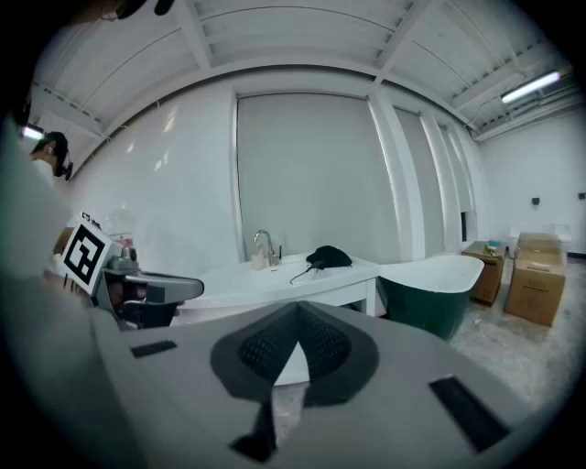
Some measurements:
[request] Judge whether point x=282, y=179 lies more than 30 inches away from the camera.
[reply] Yes.
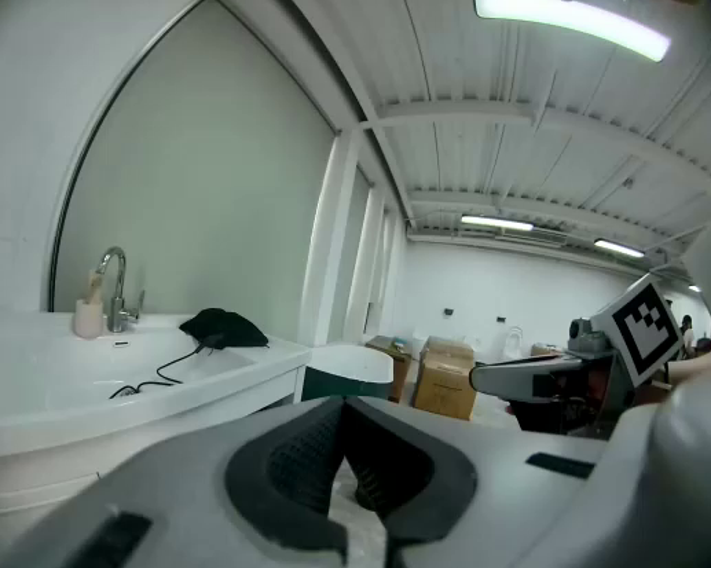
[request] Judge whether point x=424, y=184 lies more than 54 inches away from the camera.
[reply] Yes.
